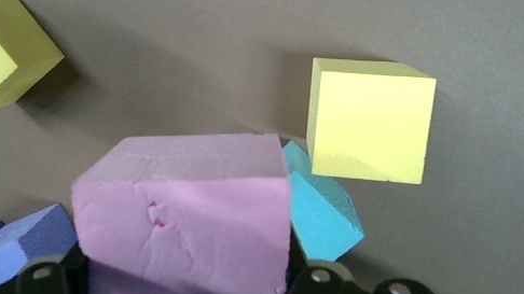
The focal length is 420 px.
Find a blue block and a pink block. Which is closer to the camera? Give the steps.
Blue block: pixel (326, 220), depth ≈ 24.7 cm
Pink block: pixel (181, 217), depth ≈ 11.5 cm
Depths: 11.5 < 24.7
Closer to the camera: pink block
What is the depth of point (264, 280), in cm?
11.6
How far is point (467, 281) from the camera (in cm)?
30.0
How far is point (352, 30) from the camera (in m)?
0.28
